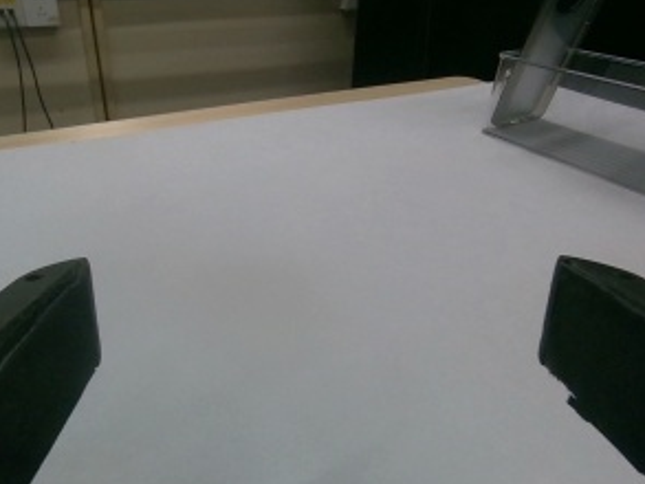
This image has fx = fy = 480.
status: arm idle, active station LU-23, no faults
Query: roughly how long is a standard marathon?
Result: About 42.2 km.
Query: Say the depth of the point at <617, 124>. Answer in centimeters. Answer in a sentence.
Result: The depth of the point at <617, 124> is 39.9 centimeters.
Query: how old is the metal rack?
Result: Can't tell from the photo.
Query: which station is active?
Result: The active station is LU-23.
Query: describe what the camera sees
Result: Two dark gripper fingers over a mostly empty white tabletop, with a grey metal stand or rack at the upper right and a beige wall behind.
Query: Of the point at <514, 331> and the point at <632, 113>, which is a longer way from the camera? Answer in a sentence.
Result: Out of the point at <514, 331> and the point at <632, 113>, the one further from the camera is the point at <632, 113>.
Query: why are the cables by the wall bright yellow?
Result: The cables hanging by the wall are dark, not bright yellow.
